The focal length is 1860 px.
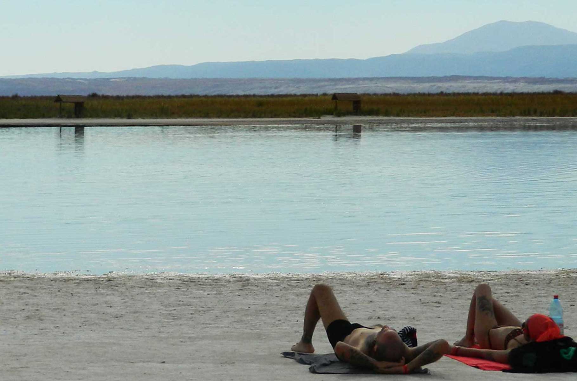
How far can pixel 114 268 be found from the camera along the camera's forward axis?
22.8 m

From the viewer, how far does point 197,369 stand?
12.5 m

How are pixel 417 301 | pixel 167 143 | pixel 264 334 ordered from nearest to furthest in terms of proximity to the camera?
pixel 264 334, pixel 417 301, pixel 167 143

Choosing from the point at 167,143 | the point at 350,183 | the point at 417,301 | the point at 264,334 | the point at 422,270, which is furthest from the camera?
the point at 167,143

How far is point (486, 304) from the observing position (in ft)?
44.1

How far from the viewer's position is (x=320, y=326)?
1596 centimetres

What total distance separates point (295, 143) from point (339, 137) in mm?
6694

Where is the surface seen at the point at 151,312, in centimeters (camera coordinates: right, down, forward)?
(-125, 111, 1700)

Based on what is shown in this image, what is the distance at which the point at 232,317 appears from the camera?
1663 centimetres

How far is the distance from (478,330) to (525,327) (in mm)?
1236

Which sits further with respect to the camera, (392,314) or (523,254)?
(523,254)

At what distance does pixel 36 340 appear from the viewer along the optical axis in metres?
14.6

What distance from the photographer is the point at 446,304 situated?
17.6 metres

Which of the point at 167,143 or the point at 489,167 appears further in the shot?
the point at 167,143

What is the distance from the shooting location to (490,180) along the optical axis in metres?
44.1

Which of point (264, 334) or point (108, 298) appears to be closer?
point (264, 334)

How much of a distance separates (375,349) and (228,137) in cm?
6780

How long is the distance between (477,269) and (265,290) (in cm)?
436

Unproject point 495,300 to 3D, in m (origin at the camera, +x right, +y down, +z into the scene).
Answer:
(1.52, 0.80, 13.66)

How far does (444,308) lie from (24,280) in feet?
16.6

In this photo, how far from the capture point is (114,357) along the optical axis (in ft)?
43.3

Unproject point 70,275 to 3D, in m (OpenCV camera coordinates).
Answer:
(-2.46, 0.95, 21.00)

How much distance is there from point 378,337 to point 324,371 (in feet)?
2.00
